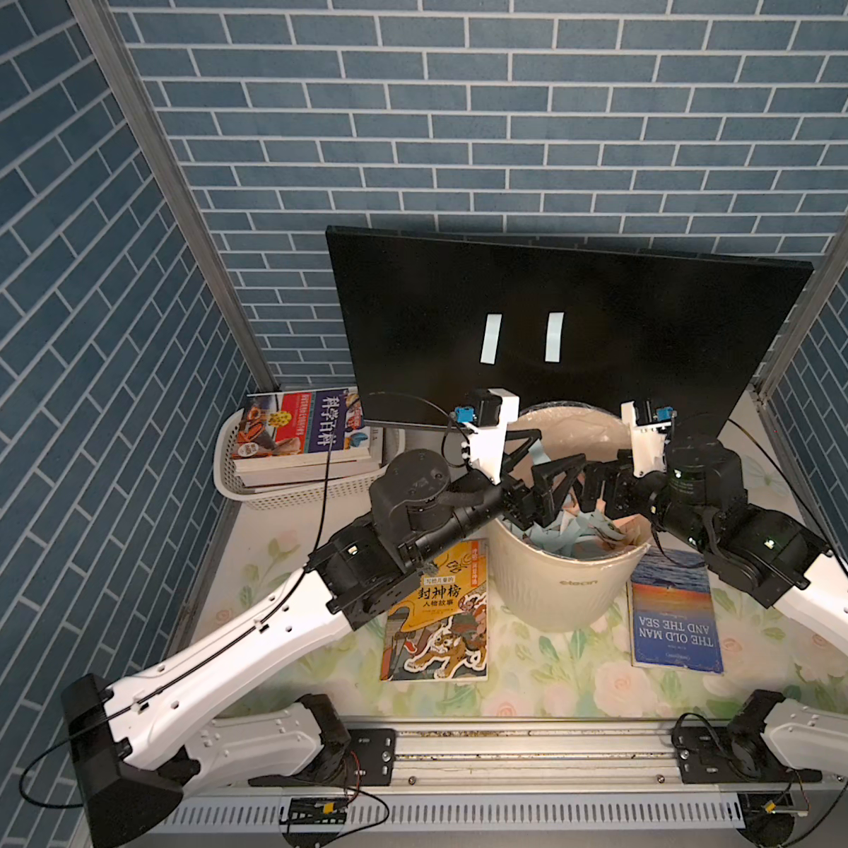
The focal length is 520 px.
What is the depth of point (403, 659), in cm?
83.1
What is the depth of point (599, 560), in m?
0.630
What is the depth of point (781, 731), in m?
0.618
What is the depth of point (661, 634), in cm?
85.2
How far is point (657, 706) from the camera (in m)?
0.799
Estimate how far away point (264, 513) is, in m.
0.995
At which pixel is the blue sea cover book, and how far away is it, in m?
(673, 624), 0.864 m
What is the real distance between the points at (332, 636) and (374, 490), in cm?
14.0
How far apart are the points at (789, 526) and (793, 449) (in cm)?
77.7
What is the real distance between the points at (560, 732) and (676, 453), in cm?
50.9
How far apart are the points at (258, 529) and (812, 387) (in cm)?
116.1
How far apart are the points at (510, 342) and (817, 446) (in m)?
0.747
